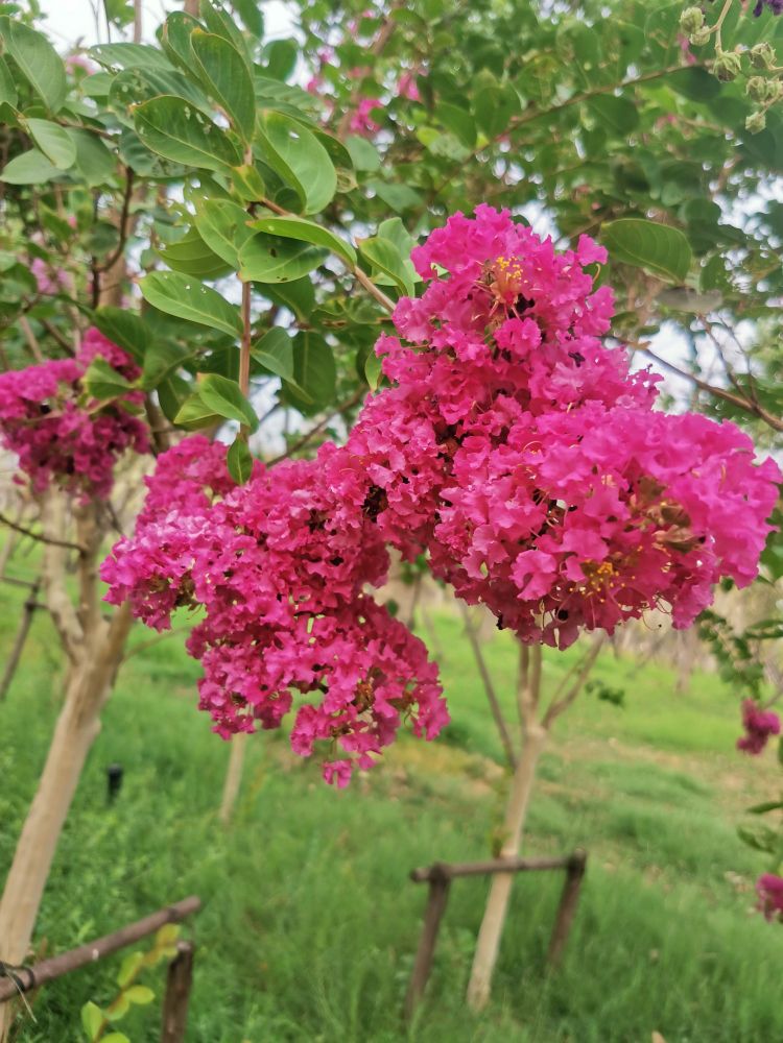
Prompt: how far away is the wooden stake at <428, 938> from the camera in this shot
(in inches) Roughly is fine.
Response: 185

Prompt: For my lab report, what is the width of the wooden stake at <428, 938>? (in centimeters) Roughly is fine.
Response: 6

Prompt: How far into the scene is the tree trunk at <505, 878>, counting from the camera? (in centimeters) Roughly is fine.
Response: 482

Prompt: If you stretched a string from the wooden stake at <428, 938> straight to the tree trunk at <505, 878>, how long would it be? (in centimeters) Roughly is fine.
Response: 39

